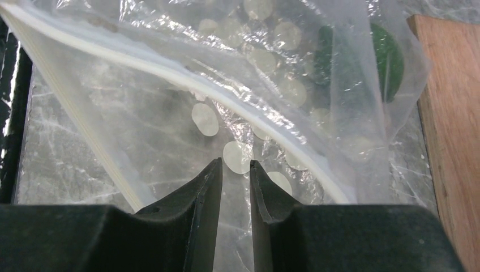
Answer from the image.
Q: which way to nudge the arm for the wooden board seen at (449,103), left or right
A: right
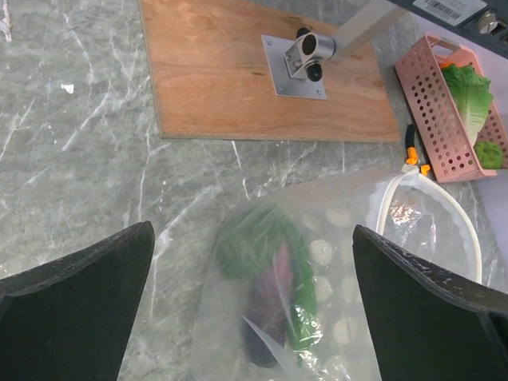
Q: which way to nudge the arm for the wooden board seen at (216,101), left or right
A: left
